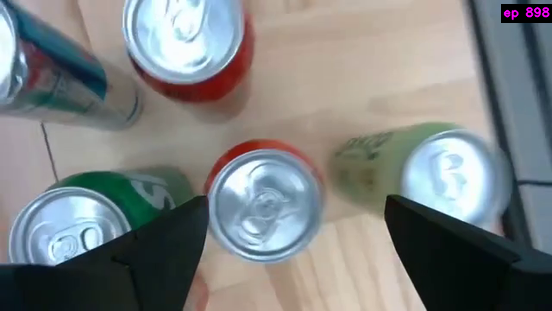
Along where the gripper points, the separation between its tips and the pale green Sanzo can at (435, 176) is 2.7 centimeters.
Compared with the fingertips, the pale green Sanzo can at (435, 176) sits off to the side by 6.8 centimeters right.
